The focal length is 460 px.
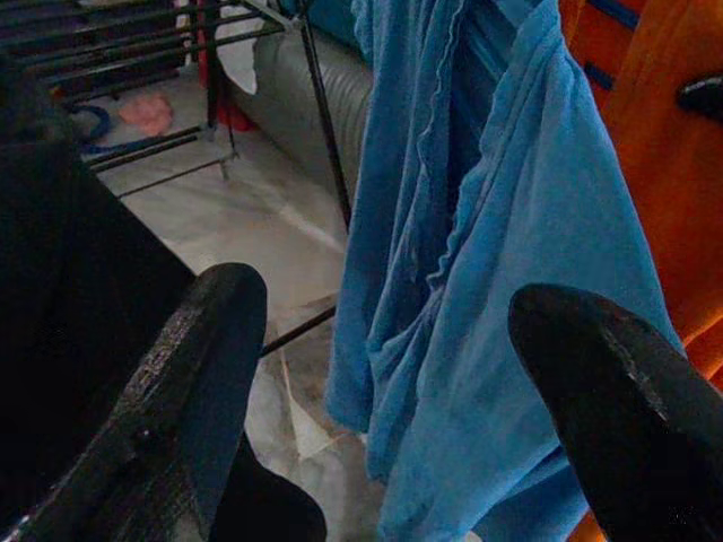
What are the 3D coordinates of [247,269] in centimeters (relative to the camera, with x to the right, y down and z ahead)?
(-2.5, 0.0, 9.7)

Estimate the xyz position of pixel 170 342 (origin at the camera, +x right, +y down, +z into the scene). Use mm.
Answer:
(-29, 11, 69)

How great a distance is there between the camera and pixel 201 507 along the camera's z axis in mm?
67

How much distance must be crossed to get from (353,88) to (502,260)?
0.69m

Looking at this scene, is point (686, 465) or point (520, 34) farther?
point (520, 34)

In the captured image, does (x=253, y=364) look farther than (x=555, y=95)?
No

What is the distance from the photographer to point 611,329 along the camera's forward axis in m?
0.07

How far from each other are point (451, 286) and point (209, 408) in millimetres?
224

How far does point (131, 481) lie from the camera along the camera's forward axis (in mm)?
54

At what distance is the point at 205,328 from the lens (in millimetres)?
72

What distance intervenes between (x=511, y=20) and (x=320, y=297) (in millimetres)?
786

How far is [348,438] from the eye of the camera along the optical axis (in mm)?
819

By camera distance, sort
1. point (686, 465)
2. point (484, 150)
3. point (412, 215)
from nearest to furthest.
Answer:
point (686, 465) < point (484, 150) < point (412, 215)

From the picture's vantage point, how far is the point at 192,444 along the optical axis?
0.204 ft

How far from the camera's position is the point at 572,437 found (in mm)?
81

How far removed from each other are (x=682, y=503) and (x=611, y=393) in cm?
1.6

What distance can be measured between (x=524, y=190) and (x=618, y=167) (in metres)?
0.04

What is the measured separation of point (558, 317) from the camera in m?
0.09

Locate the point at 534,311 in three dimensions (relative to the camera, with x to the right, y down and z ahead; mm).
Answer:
(35, 8, 96)

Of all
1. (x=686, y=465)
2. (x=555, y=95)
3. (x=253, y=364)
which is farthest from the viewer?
(x=555, y=95)

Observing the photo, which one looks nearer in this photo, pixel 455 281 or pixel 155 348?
pixel 155 348

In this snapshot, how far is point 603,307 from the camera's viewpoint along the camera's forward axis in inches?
3.15

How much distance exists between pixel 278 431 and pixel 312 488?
11.2 cm
